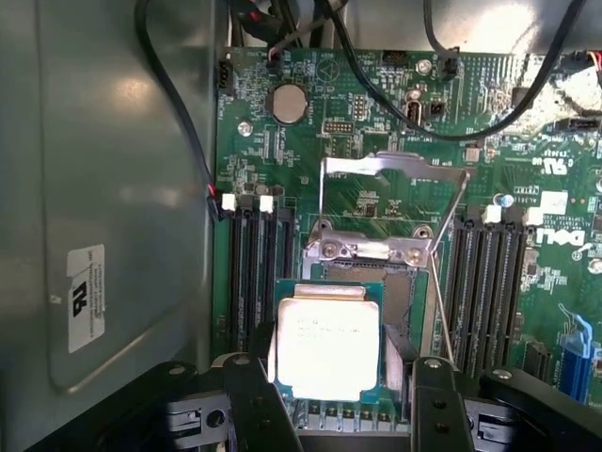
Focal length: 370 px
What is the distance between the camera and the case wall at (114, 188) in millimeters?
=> 122 mm
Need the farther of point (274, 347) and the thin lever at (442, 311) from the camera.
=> the thin lever at (442, 311)
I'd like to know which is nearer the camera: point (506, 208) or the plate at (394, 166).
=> the plate at (394, 166)
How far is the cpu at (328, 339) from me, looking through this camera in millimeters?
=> 138 mm
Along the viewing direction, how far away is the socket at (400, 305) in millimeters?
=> 206 mm
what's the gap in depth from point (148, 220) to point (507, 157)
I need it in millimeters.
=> 49 mm
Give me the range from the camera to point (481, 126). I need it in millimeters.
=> 194 mm
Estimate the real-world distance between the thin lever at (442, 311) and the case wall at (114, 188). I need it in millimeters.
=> 159 mm
